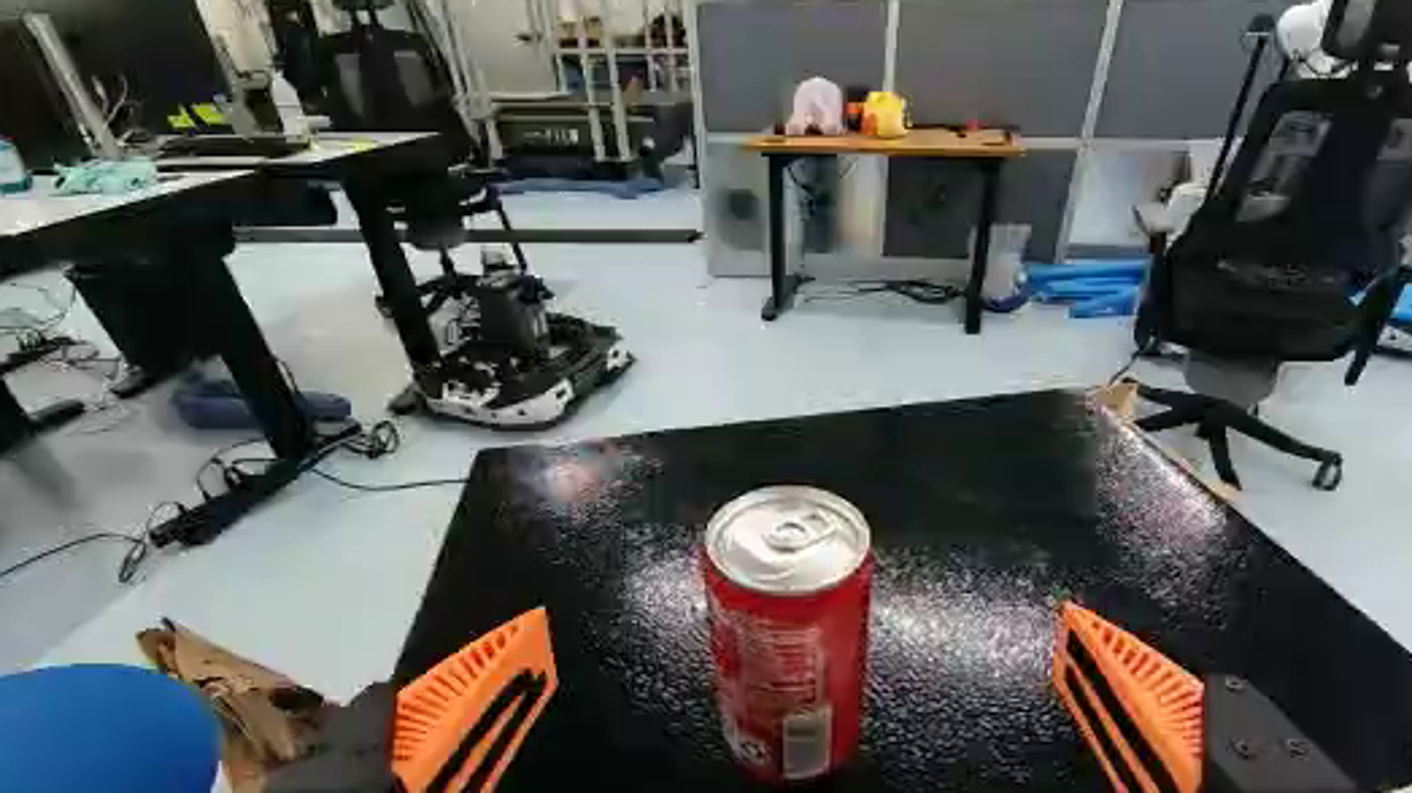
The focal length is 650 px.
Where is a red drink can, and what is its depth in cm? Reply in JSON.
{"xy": [789, 643], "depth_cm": 20.1}
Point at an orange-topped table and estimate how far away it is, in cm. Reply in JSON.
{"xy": [878, 147], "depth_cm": 231.4}
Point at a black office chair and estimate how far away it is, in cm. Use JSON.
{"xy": [1299, 217], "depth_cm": 142.3}
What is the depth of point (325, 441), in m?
1.938
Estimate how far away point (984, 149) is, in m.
2.336
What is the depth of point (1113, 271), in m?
2.937
